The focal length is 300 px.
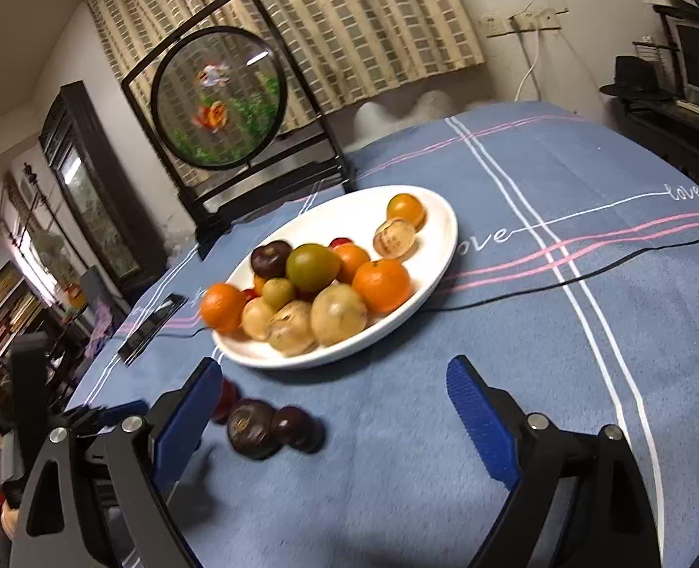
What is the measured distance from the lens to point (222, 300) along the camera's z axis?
245 millimetres

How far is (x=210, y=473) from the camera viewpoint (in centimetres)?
17.5

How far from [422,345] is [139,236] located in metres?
1.702

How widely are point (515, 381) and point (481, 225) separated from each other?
0.159 m

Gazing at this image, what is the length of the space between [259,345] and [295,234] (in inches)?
6.85

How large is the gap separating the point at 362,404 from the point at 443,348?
0.062m

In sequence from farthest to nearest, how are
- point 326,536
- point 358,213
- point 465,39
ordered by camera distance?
point 465,39
point 358,213
point 326,536

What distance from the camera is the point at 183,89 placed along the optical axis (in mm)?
435

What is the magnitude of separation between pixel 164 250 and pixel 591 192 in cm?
184.2

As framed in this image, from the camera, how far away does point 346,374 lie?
203 millimetres

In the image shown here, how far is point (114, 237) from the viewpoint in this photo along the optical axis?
1362 millimetres

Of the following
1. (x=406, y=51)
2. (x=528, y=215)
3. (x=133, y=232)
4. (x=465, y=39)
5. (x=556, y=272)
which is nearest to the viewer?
(x=556, y=272)

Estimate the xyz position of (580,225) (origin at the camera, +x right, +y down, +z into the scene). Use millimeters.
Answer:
(190, -46, 191)

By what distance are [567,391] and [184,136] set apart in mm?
686

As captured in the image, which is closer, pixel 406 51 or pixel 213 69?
pixel 213 69

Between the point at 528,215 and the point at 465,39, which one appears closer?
the point at 528,215

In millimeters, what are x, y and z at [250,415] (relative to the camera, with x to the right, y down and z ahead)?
(-66, 89, 183)

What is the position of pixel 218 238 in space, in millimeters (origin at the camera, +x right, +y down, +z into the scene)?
(-287, -99, 619)

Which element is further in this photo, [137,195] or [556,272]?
[137,195]

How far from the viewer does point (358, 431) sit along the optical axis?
0.165 m

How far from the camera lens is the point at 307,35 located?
0.798 m

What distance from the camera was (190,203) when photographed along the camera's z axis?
1.908 ft

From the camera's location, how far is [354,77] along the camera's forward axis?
90.9 cm
